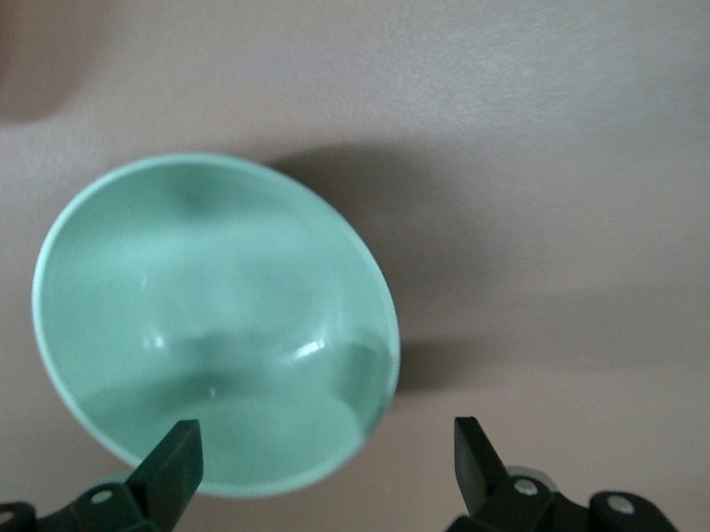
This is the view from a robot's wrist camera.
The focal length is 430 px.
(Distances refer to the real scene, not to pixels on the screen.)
measured distance the spot at pixel (x=225, y=292) to the spot at pixel (x=423, y=340) ... 9.6 centimetres
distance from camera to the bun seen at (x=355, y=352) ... no bun in this image
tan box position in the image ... tan box not found
sage-green bowl position in the image ... (x=200, y=321)
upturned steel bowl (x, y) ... not in this picture
